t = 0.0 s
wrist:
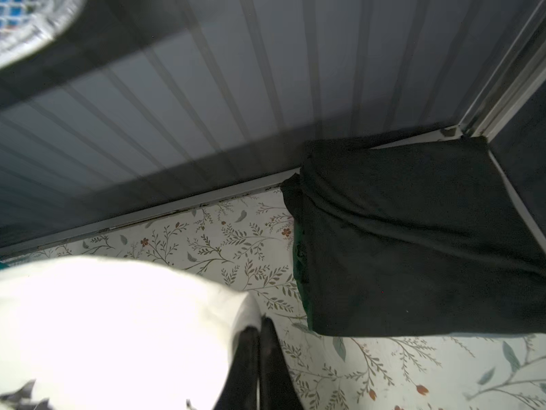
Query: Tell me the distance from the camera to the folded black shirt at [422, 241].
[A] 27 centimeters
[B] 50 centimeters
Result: A
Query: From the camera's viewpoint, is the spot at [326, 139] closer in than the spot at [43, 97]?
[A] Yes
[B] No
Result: B
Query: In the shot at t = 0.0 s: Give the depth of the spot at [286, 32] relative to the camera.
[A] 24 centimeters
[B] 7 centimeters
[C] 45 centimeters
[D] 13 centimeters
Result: A
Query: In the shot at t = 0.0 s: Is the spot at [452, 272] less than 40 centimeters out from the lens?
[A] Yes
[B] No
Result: A
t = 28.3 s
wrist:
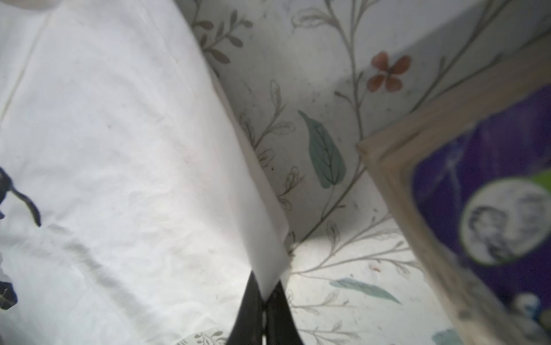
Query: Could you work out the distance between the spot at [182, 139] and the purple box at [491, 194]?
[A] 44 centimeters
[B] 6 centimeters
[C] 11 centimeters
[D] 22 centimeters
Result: C
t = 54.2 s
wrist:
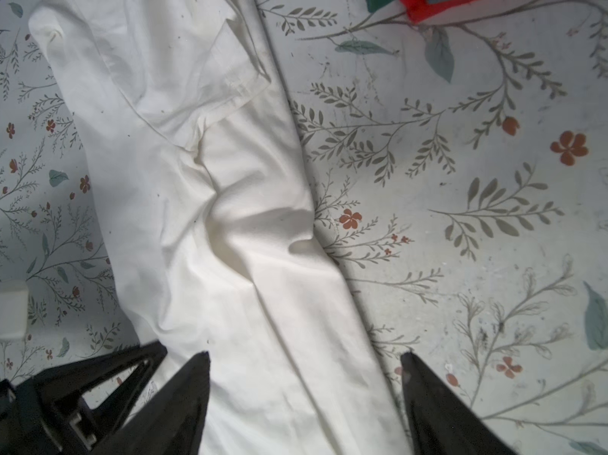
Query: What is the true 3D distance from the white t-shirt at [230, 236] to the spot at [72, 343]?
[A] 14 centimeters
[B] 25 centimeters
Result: B
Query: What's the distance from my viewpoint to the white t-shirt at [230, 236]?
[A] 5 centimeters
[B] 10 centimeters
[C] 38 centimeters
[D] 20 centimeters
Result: D
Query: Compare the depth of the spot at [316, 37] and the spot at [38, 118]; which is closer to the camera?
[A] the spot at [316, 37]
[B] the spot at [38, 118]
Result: A
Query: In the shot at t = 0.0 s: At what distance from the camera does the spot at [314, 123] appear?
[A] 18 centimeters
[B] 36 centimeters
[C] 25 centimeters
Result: B
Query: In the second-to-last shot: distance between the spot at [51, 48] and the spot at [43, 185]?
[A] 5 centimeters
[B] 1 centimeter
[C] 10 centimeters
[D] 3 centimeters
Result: C
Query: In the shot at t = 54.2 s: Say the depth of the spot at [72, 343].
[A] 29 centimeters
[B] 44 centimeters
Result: A
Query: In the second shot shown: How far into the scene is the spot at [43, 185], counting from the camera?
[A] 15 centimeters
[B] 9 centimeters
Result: A
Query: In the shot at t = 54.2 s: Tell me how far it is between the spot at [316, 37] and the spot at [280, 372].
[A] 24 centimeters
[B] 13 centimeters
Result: A
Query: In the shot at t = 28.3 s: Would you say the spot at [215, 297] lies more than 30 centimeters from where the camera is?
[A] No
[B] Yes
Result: A
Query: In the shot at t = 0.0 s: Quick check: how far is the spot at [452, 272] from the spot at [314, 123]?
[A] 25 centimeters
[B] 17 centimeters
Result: A
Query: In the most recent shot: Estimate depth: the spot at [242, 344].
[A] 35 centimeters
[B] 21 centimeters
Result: B
